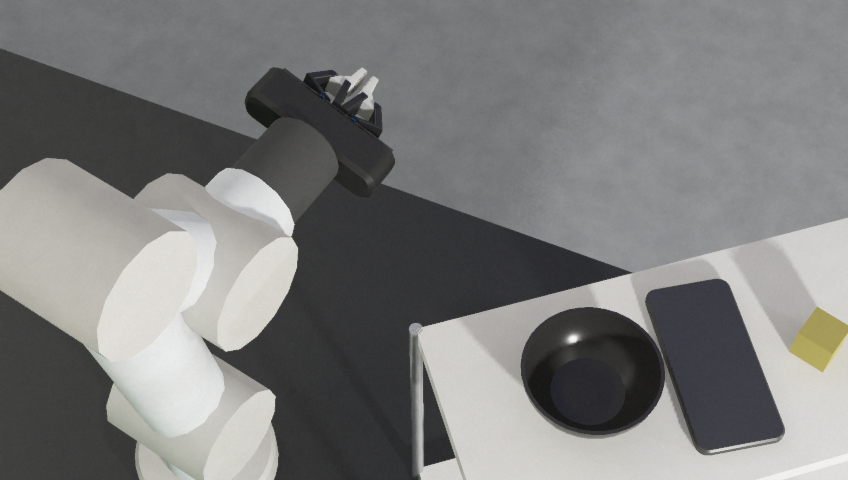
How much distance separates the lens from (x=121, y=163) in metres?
1.504

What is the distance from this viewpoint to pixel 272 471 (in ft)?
4.172

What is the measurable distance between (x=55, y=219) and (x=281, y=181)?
234 millimetres

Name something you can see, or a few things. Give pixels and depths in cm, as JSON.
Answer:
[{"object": "block", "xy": [819, 339], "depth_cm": 101.0}, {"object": "phone", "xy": [714, 367], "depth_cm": 102.1}]

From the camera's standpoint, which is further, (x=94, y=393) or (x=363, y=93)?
(x=94, y=393)

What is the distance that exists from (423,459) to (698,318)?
0.339 meters

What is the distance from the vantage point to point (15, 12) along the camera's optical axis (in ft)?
9.507

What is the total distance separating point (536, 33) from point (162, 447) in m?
1.873

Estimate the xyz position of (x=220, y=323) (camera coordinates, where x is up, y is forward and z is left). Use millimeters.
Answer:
(-64, 1005, 156)

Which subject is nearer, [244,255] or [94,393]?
[244,255]

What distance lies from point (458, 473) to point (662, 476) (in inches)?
13.08

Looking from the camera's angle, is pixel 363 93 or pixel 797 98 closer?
pixel 363 93

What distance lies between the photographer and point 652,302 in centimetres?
105.4

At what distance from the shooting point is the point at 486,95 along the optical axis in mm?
2763

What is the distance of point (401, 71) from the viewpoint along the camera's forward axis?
2.801m

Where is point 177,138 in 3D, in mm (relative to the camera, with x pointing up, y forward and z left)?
(118, 1524, 286)

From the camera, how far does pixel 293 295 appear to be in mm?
1406

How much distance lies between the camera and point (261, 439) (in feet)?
4.033
